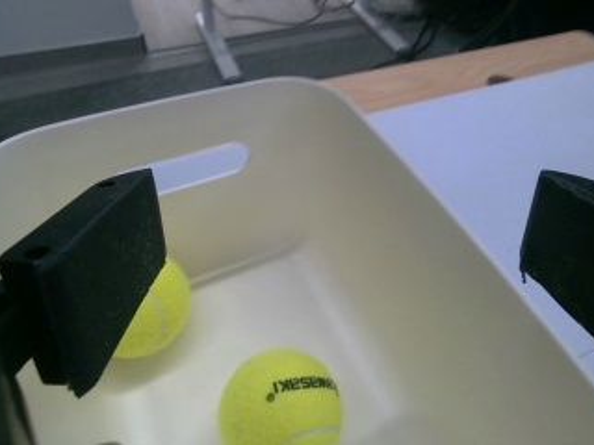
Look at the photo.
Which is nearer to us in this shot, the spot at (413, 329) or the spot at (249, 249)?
The spot at (413, 329).
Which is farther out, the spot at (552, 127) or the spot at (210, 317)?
The spot at (552, 127).
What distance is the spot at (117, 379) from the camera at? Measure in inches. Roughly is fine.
~10 in.
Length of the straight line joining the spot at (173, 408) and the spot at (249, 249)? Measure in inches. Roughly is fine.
~5 in.
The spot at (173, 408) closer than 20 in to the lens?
Yes.
